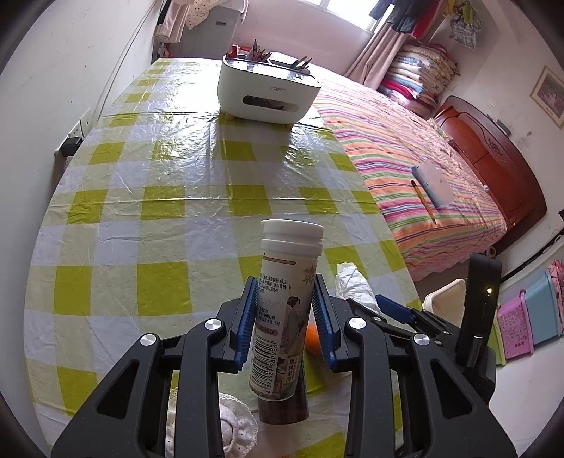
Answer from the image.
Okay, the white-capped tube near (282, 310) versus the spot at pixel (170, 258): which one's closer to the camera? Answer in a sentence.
Comparing the white-capped tube near (282, 310) with the spot at pixel (170, 258), the nearer to the camera is the white-capped tube near (282, 310).

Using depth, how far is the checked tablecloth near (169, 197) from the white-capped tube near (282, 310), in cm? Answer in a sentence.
The Euclidean distance from the checked tablecloth near (169, 197) to the white-capped tube near (282, 310) measures 22.1 cm.

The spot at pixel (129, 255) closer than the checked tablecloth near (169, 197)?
Yes

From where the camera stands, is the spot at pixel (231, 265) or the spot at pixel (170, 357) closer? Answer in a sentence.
Depth-wise, of the spot at pixel (231, 265) and the spot at pixel (170, 357), the nearer is the spot at pixel (170, 357).

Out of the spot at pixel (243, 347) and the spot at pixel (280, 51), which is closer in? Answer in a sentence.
In the depth comparison of the spot at pixel (243, 347) and the spot at pixel (280, 51), the closer one is the spot at pixel (243, 347).

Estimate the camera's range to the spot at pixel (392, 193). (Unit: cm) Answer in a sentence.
The distance from the camera to the spot at pixel (392, 193) comes out to 45.0 cm.

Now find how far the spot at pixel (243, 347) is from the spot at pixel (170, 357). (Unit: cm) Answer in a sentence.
A string stretched from the spot at pixel (170, 357) to the spot at pixel (243, 347) would measure 2.8 cm.

